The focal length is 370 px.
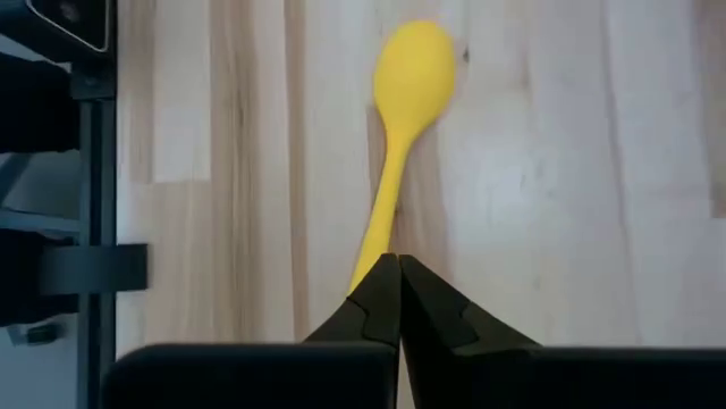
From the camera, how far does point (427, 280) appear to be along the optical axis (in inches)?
3.33

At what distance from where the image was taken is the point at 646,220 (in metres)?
0.191

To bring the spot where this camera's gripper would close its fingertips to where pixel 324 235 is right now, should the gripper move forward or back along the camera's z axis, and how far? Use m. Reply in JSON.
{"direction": "forward", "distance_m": 0.088}

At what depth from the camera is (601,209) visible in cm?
19.3

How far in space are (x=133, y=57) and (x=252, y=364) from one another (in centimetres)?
23.4

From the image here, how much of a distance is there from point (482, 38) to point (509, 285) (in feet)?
0.440

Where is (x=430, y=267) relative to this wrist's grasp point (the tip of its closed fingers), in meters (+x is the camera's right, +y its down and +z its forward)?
(0.024, 0.014, 0.085)

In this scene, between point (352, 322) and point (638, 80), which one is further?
point (638, 80)

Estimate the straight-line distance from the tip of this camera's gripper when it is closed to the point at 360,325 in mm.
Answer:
46

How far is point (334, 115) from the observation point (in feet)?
0.663

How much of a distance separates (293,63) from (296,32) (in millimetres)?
18

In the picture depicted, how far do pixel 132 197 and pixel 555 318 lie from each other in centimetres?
23.5

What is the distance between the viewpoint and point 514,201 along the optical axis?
0.195 m

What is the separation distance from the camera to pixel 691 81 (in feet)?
0.643

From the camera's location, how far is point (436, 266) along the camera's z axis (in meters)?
0.194

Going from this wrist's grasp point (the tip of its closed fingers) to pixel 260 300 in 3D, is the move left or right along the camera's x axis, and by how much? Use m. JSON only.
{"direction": "left", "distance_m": 0.065}

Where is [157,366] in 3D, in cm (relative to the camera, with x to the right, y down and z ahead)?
(-1.9, 1.5, 3.4)

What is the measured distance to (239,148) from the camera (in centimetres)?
20.3

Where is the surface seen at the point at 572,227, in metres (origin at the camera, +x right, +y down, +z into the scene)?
(0.109, 0.011, 0.192)

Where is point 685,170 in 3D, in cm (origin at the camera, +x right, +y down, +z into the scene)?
(16.9, -1.8, 19.2)

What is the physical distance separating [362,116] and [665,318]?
0.616 ft

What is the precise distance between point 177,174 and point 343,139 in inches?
3.67

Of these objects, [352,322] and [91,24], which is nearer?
[352,322]

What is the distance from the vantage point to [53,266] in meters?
0.193

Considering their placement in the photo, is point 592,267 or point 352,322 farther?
point 592,267
